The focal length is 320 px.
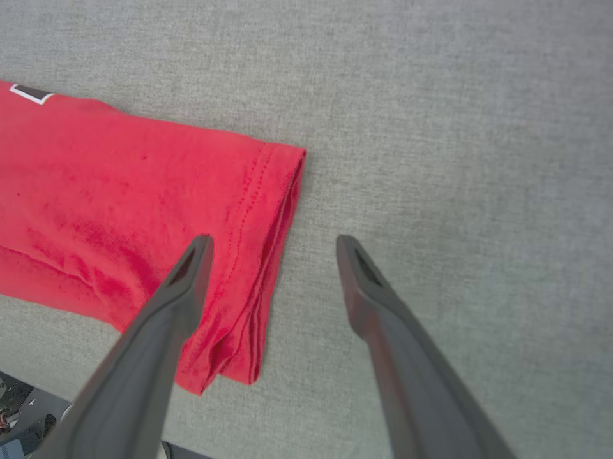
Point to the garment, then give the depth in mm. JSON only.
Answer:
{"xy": [87, 185], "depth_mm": 151}

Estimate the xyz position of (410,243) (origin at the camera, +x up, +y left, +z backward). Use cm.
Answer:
(-0.6, -4.5, -14.4)

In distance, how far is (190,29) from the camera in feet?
0.508

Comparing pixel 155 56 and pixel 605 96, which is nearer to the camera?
pixel 605 96

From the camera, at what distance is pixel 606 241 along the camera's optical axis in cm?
13.6

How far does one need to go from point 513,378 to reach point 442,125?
0.114 meters

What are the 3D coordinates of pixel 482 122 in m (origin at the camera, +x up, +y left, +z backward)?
(0.046, -0.075, -0.140)

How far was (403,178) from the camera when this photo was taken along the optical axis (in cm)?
14.3

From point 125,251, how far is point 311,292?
0.316 ft

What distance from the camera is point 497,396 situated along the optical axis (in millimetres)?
143

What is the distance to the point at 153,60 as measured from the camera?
0.157 m

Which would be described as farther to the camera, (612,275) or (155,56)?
(155,56)

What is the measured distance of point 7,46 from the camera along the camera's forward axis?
0.564 ft

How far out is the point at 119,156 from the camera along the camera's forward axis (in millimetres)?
148

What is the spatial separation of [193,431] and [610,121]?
0.820 feet

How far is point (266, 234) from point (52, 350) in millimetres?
169

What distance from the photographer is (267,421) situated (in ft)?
0.530
